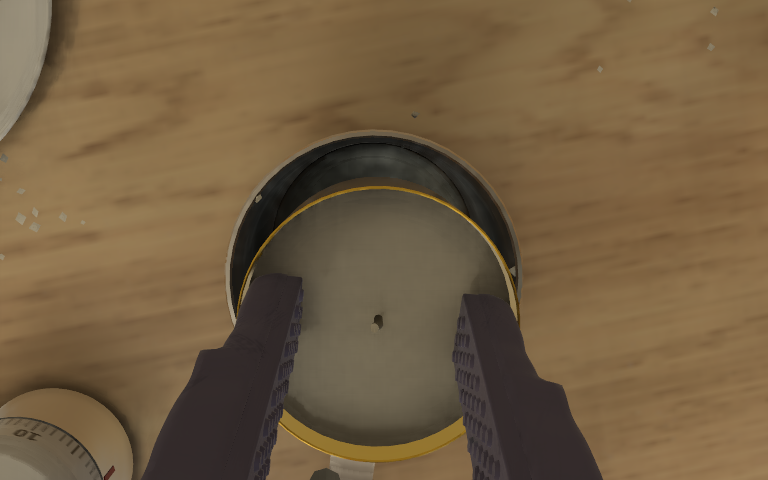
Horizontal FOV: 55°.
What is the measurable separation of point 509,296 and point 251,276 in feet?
0.196

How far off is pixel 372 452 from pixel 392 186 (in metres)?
0.062

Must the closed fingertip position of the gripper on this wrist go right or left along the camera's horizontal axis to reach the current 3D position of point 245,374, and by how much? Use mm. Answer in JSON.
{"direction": "left", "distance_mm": 22}

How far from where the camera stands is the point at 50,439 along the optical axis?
255 mm

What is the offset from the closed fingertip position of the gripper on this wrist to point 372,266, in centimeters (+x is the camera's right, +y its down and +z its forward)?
(-0.2, -1.2, 0.1)

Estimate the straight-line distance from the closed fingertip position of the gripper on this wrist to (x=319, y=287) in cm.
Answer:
1.5

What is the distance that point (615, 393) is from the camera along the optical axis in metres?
0.303

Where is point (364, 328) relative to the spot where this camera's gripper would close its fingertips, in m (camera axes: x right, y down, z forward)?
(-0.003, 0.003, 0.003)

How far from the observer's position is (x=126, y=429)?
0.301 metres

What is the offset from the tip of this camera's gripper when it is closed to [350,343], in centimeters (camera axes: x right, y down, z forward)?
(-0.7, 0.6, 0.3)

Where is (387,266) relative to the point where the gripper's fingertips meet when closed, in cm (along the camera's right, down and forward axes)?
(0.2, -1.2, 0.1)

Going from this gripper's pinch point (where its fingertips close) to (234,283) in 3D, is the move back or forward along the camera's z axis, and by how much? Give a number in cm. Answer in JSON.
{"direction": "forward", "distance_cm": 4.6}

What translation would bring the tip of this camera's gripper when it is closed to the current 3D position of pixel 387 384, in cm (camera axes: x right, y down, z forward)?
(0.2, 1.6, 0.5)

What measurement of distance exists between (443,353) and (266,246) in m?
0.048

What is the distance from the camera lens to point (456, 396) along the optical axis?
0.568 ft

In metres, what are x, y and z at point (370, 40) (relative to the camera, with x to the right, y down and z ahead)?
(-0.005, -0.077, 0.281)

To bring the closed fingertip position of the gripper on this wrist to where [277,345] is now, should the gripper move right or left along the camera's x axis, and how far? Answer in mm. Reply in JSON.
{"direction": "left", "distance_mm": 18}

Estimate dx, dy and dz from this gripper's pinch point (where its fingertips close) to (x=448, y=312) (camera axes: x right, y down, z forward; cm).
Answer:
(1.6, -0.1, 0.3)

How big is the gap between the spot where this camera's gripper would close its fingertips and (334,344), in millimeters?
13

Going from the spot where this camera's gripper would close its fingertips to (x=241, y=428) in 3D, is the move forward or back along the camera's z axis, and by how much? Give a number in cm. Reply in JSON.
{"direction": "back", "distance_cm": 6.0}
